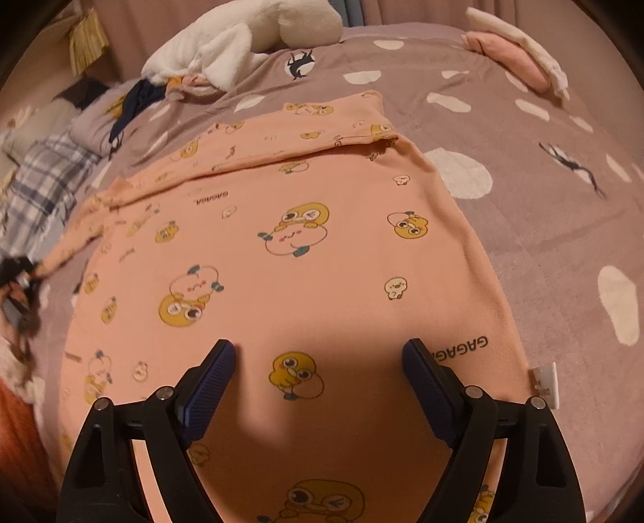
Question: Give a pixel on a small peach shirt, and its distance along the optical axis in m. Don't guess: give None if it isn't shown.
Answer: (305, 257), 0.139 meters

